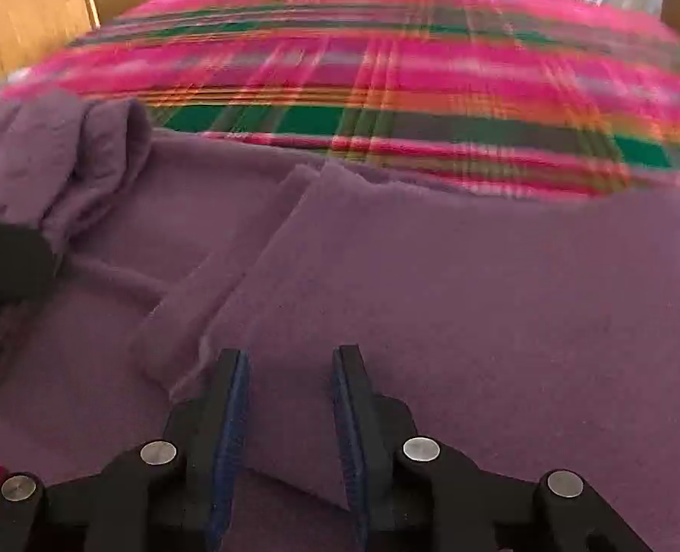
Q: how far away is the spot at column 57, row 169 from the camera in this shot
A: Close to 174 mm.
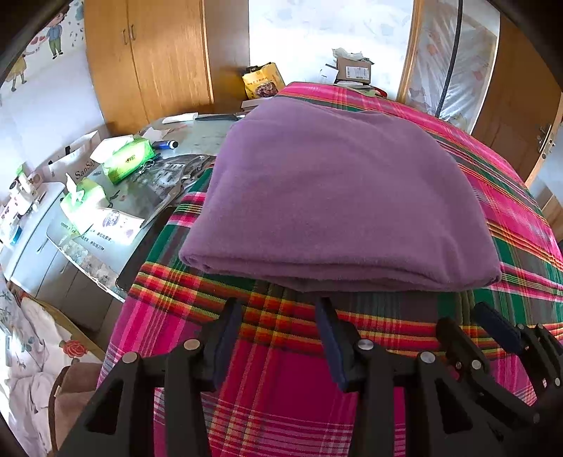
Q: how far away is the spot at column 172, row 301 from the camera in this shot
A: Close to 128 mm.
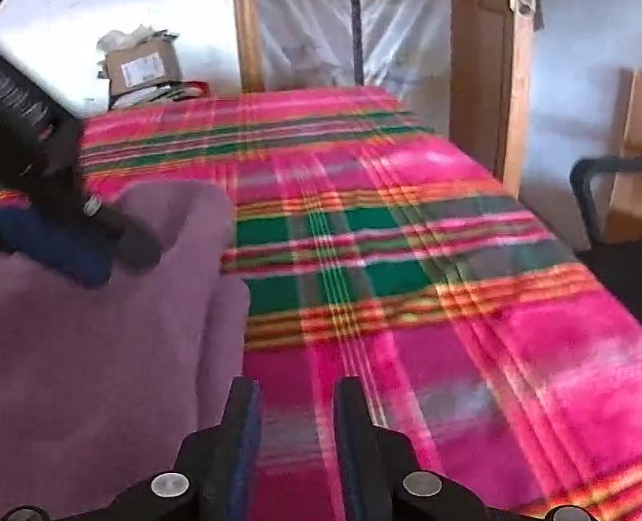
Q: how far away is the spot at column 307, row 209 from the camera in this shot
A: Close to 374 mm.
